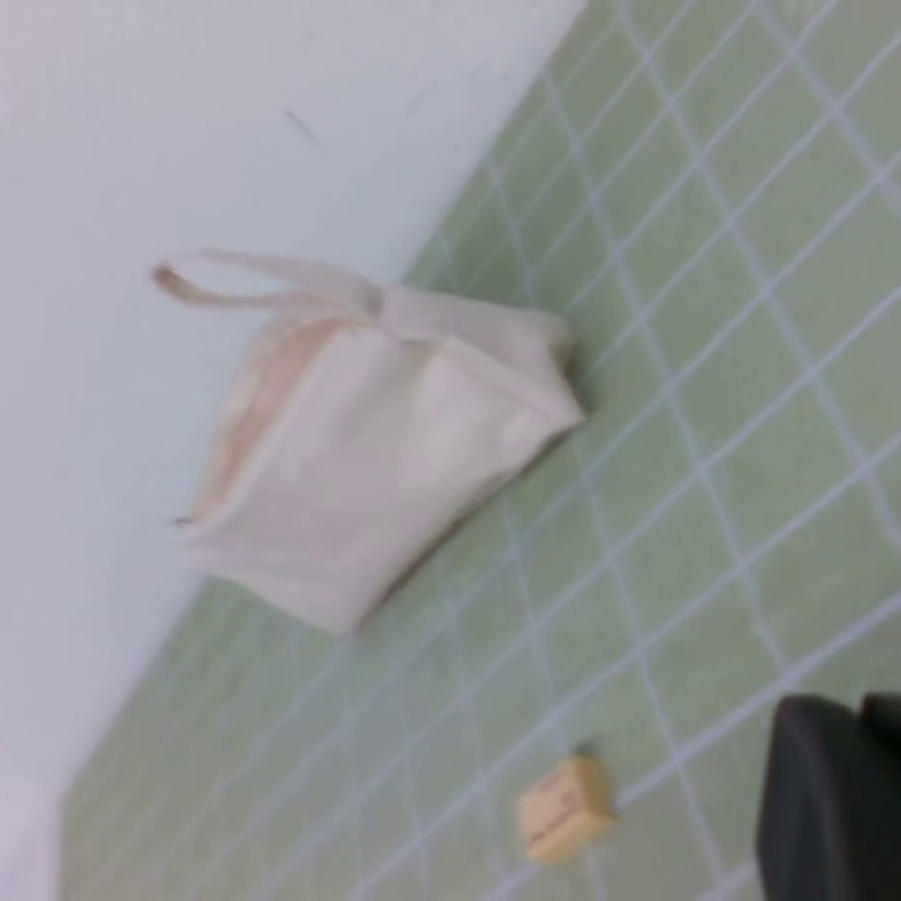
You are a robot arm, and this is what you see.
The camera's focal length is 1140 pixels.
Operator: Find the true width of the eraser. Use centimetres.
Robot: 2.8 cm
